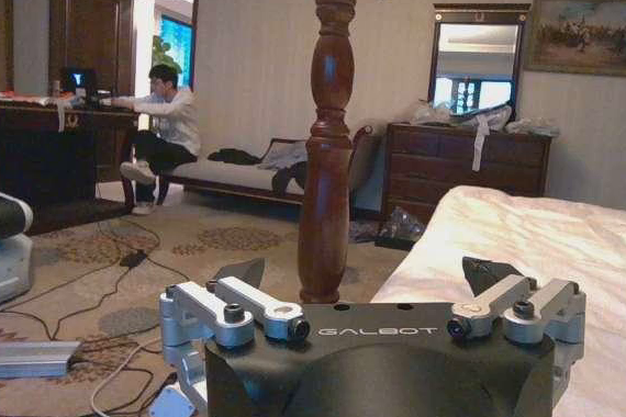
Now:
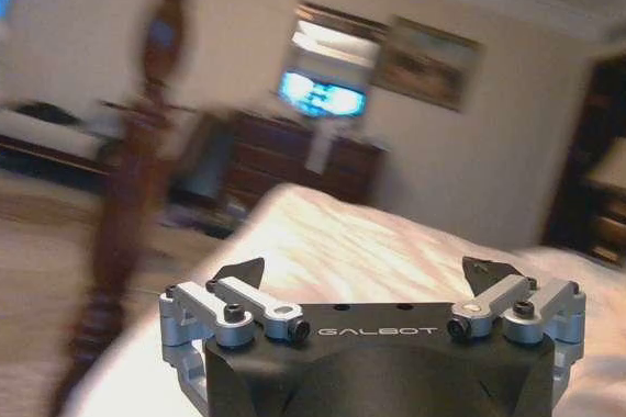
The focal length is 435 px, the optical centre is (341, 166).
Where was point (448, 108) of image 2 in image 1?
[619, 75]
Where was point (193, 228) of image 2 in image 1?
[368, 241]
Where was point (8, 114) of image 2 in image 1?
[204, 162]
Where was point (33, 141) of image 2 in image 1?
[226, 181]
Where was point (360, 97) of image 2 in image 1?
[509, 86]
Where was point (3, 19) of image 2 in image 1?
[192, 86]
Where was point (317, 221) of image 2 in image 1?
[493, 217]
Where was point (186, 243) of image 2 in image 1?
[362, 255]
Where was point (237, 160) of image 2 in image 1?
[397, 171]
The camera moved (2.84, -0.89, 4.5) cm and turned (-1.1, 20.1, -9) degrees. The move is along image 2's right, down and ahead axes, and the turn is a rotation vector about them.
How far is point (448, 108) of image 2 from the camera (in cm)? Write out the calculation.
Same point in image 1: (619, 75)
Lens distortion: small
Without the rotation = (619, 75) rotated by (1.1, -20.1, 9) degrees = (448, 107)
Disparity in y = 107 - 108 = -1 px, too small to triangulate
Estimated depth ≈ 380.3 cm
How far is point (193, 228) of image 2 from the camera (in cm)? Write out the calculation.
Same point in image 1: (368, 241)
Lens distortion: small
Without the rotation = (368, 241) rotated by (1.1, -20.1, 9) degrees = (200, 227)
Disparity in x = 200 - 193 = 7 px, too small to triangulate
Estimated depth ≈ 306.5 cm
